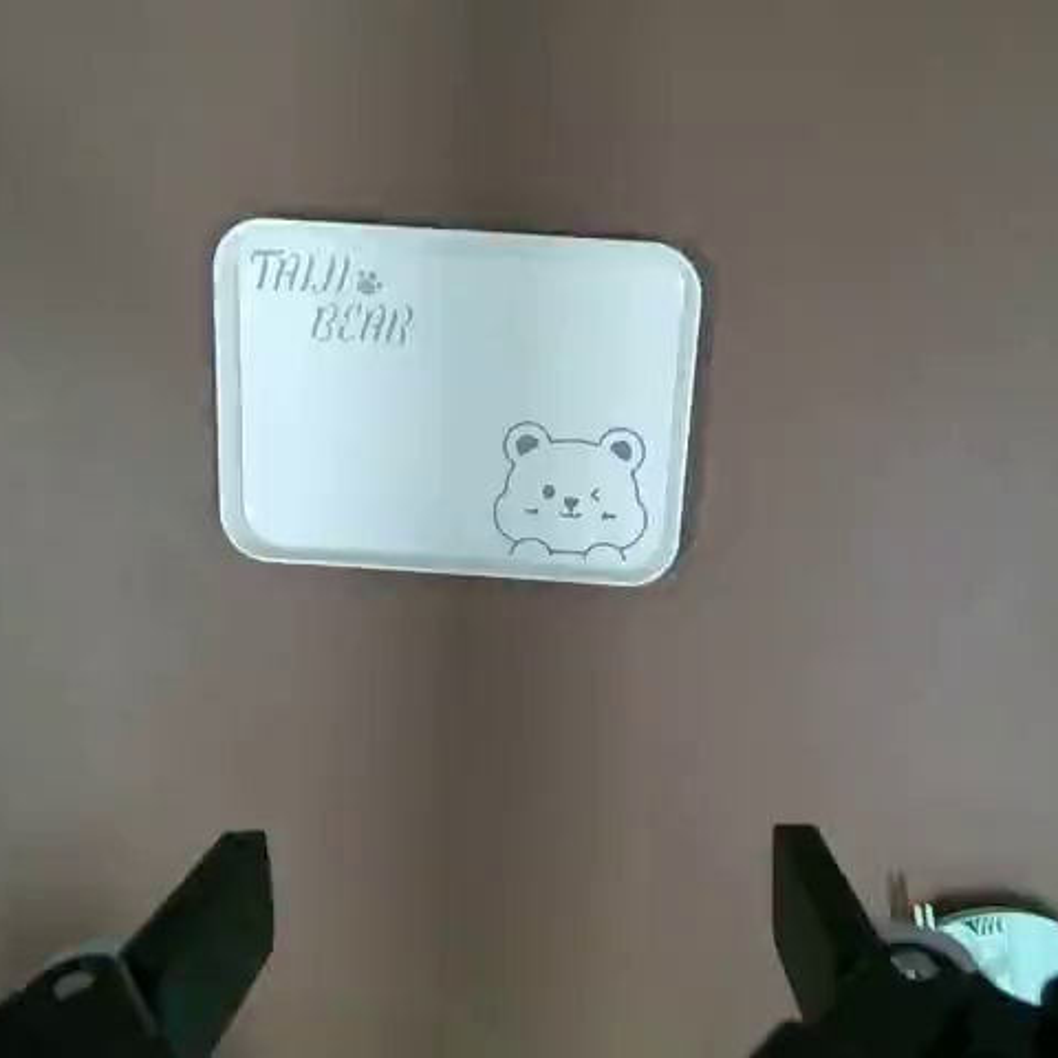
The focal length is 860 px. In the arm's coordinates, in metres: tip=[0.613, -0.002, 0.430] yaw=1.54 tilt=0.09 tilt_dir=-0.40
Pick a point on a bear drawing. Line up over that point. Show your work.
Bear drawing: at (569, 501)
Spot straight below the gripper: (585, 488)
Gap right in the picture ≈ -0.011 m
Gap up in the picture ≈ -0.008 m
Picture right, in the arm's axes = (cos(yaw), sin(yaw)) = (cos(1.54), sin(1.54)) = (0.031, 1.000)
Picture up, in the arm's axes = (-sin(yaw), cos(yaw)) = (-1.000, 0.031)
Move = gap right · picture right + gap up · picture up = -0.011 · (0.031, 1.000) + (-0.008) · (-1.000, 0.031) = (0.008, -0.011) m
New position = tip + move = (0.613, -0.002) + (0.008, -0.011) = (0.621, -0.013) m
Length of the move = √(0.008² + (-0.011)²) = 0.014 m
Already lined up (within 0.02 m)? 0.014 < 0.02, so yes
